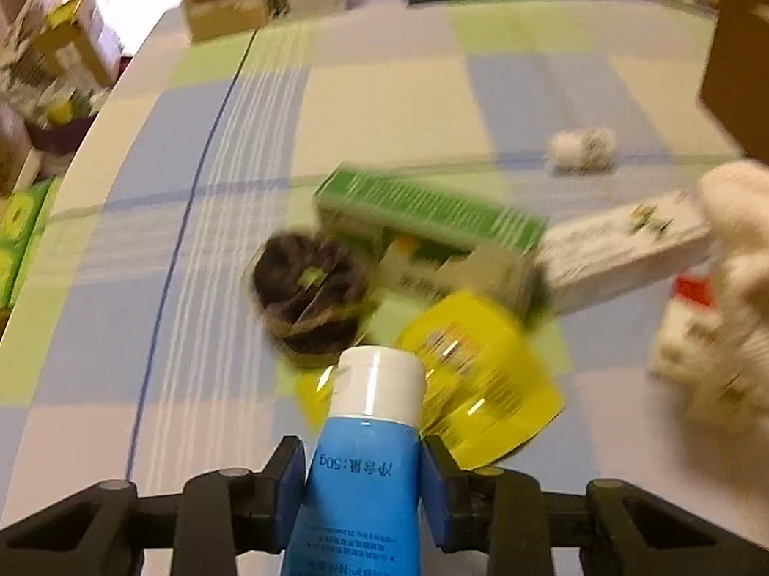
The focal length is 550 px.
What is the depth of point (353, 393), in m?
0.156
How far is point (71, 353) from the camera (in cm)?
29.0
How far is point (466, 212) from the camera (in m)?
0.253
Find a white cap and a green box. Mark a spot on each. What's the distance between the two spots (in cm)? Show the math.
White cap: at (376, 382), depth ≈ 15.6 cm
Green box: at (433, 240), depth ≈ 25.2 cm
Gap in the image plane ≈ 6.1 cm
Depth gap = 25.2 - 15.6 = 9.6 cm
Straight-line distance = √(gap in the image plane² + depth gap²) = √(6.1² + 9.6²) = 11.4 cm
